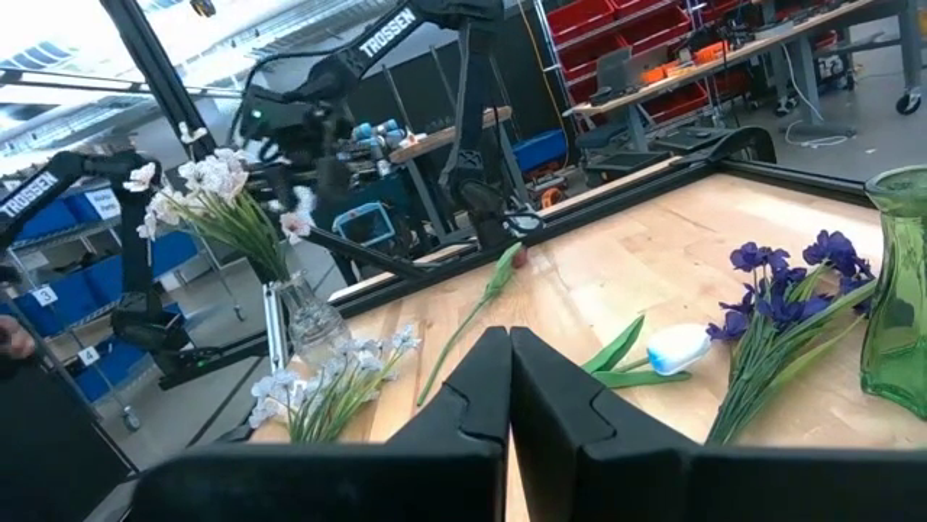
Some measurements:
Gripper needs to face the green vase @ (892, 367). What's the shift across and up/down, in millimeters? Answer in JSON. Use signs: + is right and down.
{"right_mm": 226, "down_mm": 89}

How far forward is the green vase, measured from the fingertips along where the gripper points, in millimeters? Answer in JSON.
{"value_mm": 124}

